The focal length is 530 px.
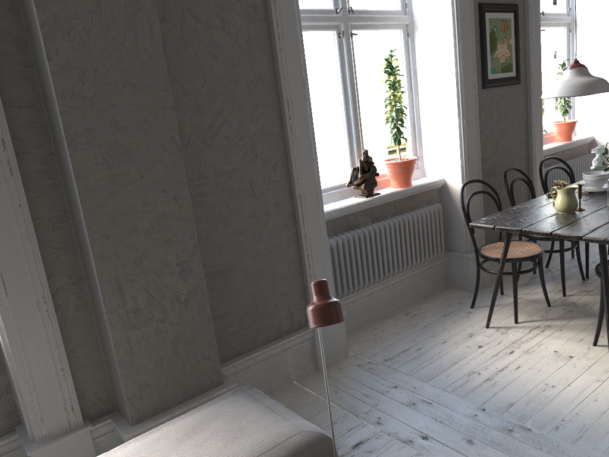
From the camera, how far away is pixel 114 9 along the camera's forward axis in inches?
83.1

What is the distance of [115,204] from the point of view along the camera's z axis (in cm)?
219

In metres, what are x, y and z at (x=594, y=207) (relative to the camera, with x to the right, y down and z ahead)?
(1.71, -0.13, 3.38)

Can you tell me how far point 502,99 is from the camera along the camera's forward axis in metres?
4.21

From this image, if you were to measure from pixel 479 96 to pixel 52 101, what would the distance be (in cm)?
301

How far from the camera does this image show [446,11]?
3.74m

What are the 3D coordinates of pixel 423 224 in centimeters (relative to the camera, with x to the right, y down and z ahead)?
(72, -3, 394)

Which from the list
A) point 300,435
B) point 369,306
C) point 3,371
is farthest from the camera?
point 369,306

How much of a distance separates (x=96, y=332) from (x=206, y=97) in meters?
1.23

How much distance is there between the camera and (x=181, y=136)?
2551 millimetres

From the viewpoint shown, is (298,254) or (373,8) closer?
(298,254)

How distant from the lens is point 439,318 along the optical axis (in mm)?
3758

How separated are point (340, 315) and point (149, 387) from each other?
1387mm

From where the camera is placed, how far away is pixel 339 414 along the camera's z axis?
2.75 metres

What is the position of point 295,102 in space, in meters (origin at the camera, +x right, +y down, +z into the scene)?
(-0.18, -0.70, 2.92)

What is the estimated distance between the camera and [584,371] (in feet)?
9.44

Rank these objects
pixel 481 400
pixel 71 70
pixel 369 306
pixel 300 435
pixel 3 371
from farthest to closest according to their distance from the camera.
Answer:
1. pixel 369 306
2. pixel 481 400
3. pixel 3 371
4. pixel 71 70
5. pixel 300 435

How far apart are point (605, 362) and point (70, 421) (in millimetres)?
2758

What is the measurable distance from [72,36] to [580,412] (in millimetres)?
2776

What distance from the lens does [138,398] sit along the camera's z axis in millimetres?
2347

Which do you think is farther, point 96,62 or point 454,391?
point 454,391

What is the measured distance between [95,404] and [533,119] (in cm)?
390

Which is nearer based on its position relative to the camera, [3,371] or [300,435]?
[300,435]
